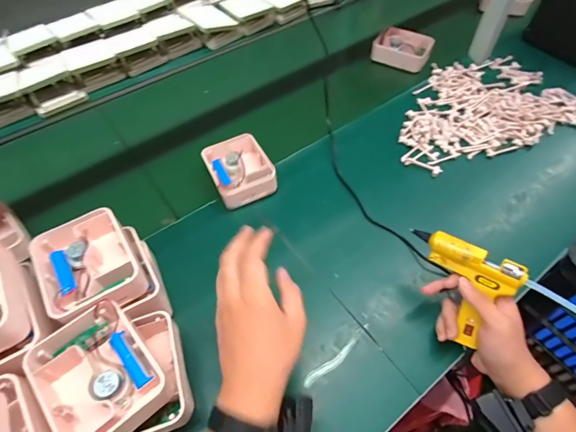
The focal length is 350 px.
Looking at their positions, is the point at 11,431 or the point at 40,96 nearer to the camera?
the point at 11,431

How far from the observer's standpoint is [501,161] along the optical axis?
0.662m

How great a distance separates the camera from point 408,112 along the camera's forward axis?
0.743 metres

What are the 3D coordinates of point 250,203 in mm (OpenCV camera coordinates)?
(-65, -22, 630)

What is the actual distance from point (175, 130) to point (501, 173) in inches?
27.77

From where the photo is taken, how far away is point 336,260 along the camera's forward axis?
56.9cm

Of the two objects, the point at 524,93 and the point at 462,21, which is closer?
the point at 524,93

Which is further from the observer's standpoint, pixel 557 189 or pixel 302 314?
pixel 557 189

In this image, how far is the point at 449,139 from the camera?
27.28 inches

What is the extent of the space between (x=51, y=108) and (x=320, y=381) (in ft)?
2.570

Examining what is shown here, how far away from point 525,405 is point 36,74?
104.9 centimetres

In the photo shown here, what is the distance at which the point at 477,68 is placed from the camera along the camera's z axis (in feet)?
2.668

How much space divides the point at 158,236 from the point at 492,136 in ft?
2.166

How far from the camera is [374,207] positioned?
2.025ft

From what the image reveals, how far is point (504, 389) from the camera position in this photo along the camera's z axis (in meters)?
0.419

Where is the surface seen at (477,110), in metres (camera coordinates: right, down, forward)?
(0.401, -0.222, 0.737)

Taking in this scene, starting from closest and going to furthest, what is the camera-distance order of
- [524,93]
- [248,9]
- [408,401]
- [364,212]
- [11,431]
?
[11,431]
[408,401]
[364,212]
[524,93]
[248,9]

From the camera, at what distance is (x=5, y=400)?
334mm

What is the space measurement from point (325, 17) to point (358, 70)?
0.784 feet

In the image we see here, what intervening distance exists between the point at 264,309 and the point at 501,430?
307 mm

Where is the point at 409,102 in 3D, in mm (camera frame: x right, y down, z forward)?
(269, -249, 778)

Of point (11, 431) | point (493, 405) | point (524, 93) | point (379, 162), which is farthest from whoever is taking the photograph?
point (524, 93)

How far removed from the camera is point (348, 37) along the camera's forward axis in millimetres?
1096
